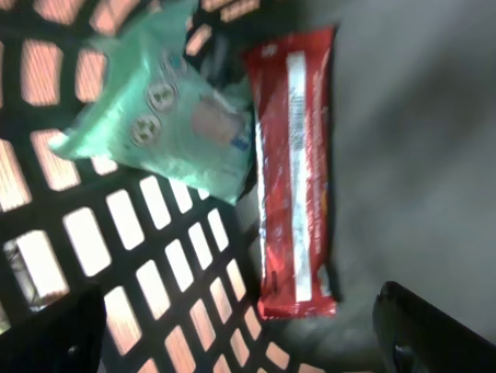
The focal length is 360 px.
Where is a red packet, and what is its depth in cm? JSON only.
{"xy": [287, 61], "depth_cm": 20.2}
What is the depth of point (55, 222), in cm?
12.9
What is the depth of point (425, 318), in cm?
7.2
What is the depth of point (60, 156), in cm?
13.5
